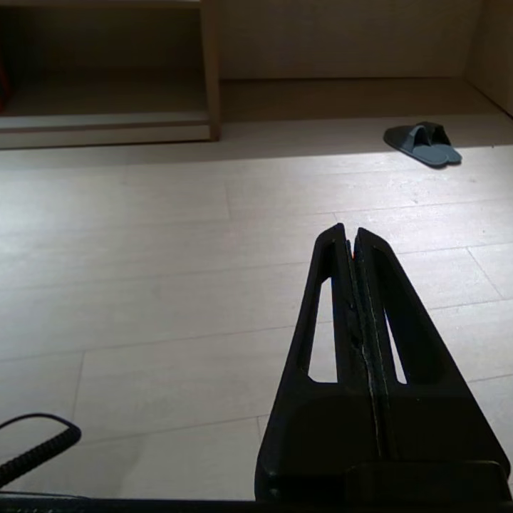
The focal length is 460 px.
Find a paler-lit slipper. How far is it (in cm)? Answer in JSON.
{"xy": [407, 137], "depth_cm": 158.5}
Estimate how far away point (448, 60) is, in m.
2.104
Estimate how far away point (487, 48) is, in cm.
196.0
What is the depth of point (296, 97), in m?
1.861
